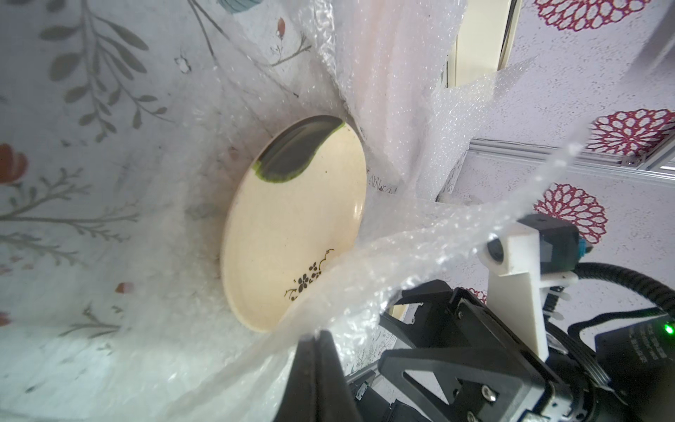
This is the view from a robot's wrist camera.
Say whether the point at [514, 132] is located less than 1.4m from the camera that shot this. (yes/no)
=> yes
Please tell me the depth of the point at [346, 151] as seen from the camera. In meters, please.
=> 0.165
the camera and the point at [579, 165] less than 2m apart? (yes/no)
=> yes
Compute the depth of the point at [249, 121] in camera coordinates. In meters, please.
=> 0.125
how far is the point at [223, 188] from the point at [514, 132] in real life
In meters, please.
=> 0.938
I want to know how far the point at [223, 188] is from the camera. In meters, please.
=> 0.124
